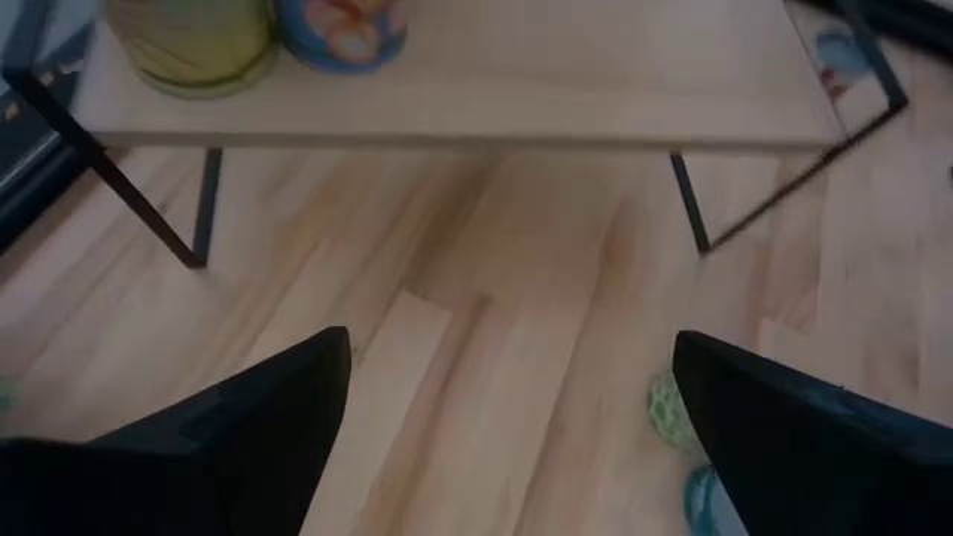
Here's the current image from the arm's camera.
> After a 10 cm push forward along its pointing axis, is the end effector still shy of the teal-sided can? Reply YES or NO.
YES
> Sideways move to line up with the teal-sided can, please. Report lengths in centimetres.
7.4 cm to the left
